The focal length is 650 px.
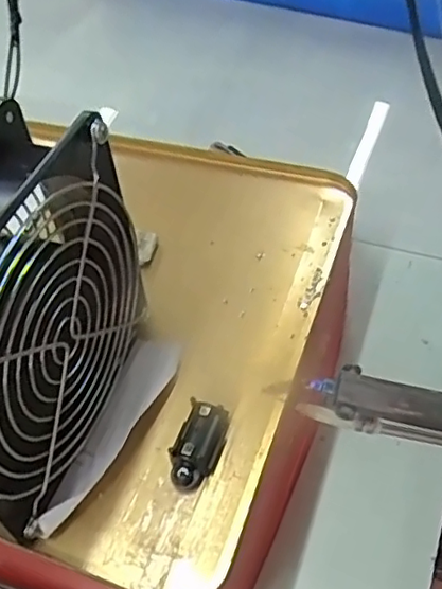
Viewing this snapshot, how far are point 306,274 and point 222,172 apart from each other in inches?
3.56

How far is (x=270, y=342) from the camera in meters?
0.299

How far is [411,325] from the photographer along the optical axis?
373mm

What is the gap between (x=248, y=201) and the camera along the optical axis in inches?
14.11

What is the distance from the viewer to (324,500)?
29.3cm

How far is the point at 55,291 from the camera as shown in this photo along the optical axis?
0.741 ft

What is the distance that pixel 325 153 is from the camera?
74.2cm

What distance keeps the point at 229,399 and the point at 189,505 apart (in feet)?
0.161

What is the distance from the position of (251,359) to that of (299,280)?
0.166 feet

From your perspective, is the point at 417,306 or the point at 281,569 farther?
the point at 417,306

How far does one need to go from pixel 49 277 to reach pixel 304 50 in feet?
1.550

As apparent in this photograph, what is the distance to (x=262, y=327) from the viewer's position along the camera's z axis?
30.4 centimetres

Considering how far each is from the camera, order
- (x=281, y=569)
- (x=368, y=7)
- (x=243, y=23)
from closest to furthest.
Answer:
(x=281, y=569) < (x=368, y=7) < (x=243, y=23)

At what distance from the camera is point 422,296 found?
1.251 feet

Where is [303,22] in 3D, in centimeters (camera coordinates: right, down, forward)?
(7.5, -24.6, 59.0)

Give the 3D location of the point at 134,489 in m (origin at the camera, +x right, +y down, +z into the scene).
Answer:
(-0.035, 0.079, 0.259)

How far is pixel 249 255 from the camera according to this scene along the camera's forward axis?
332mm

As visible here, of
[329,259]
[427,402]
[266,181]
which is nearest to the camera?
[427,402]

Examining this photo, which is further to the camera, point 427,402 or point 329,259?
point 329,259

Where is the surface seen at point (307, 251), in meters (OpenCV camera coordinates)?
(0.044, -0.022, 0.329)

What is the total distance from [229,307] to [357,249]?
12.2 centimetres

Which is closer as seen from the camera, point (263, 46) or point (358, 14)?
point (358, 14)

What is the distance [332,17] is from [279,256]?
338 mm
